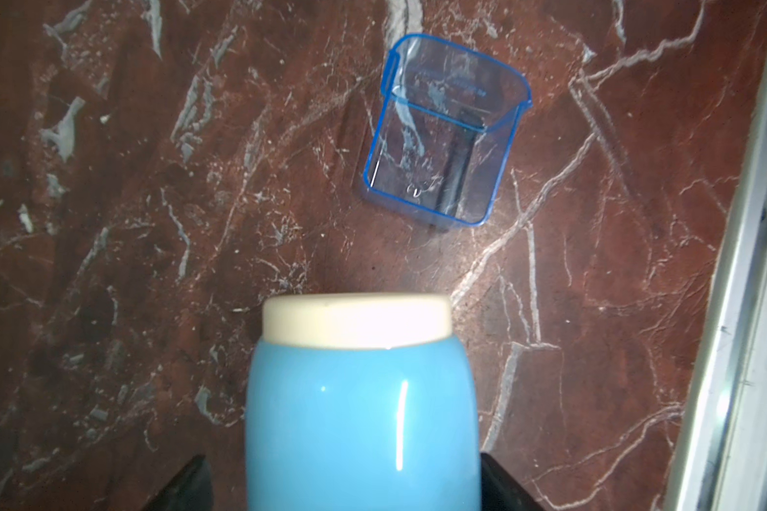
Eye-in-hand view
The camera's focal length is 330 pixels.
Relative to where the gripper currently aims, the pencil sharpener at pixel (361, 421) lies 4 millimeters to the right and 37 millimeters up.
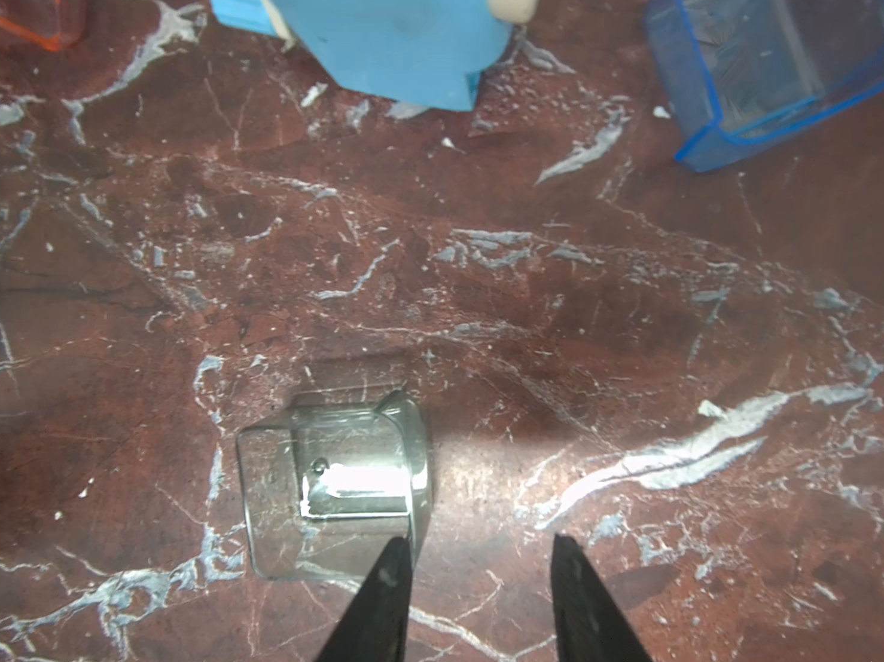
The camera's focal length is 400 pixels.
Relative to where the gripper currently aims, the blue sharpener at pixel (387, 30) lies 23 millimeters to the left and 104 millimeters up.
